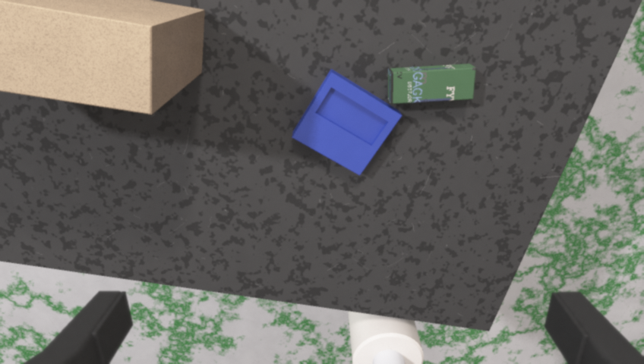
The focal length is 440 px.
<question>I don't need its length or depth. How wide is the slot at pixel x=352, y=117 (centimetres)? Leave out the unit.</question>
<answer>2.9</answer>
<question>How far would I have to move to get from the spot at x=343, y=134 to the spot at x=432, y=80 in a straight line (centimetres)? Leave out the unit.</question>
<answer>9.6</answer>
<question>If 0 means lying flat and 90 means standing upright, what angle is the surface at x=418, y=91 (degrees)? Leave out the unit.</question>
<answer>0</answer>
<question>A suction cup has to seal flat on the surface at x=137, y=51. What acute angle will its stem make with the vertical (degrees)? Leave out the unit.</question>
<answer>0</answer>
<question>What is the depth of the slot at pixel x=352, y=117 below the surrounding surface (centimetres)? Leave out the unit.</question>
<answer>0.5</answer>
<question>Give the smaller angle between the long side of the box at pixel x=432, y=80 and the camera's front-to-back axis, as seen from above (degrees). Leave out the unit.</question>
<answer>88</answer>
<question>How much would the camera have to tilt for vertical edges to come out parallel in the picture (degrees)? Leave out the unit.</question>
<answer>65</answer>
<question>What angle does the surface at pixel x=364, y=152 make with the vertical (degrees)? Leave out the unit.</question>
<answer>90</answer>
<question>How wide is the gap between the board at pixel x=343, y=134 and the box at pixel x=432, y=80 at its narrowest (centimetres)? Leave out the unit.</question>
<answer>0.4</answer>
